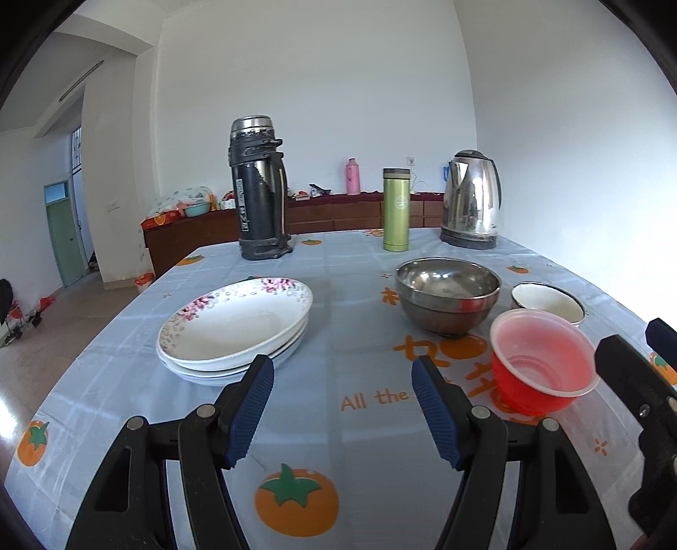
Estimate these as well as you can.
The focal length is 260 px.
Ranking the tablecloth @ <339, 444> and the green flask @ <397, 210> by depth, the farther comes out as the green flask.
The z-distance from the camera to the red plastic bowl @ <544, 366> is 0.196 m.
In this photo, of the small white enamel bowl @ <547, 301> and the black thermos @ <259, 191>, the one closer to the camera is the small white enamel bowl.
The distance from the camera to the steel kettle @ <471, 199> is 0.553 m.
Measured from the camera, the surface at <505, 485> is 0.111 m away.
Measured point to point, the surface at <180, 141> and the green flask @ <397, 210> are 2.874 m apart.
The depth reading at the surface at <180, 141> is 2.111 m.
